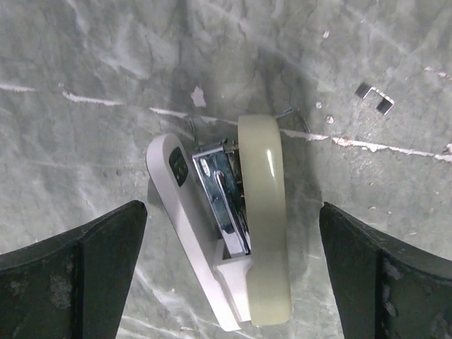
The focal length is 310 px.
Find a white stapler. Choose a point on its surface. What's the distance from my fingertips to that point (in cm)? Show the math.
Where the fingertips would meet: at (231, 207), depth: about 14.9 cm
White stapler: at (220, 185), depth: about 12.9 cm
Forward = object depth - fingertip depth = 12.9 - 14.9 = -2.0 cm
Right of the fingertips: about -0.4 cm
Down from the fingertips: about -1.2 cm
Total distance = sqrt(forward^2 + right^2 + down^2) = sqrt((-2.0)^2 + (-0.4)^2 + (-1.2)^2) = 2.4 cm
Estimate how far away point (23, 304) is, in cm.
6.7
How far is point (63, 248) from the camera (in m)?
0.086
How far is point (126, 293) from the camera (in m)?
0.126
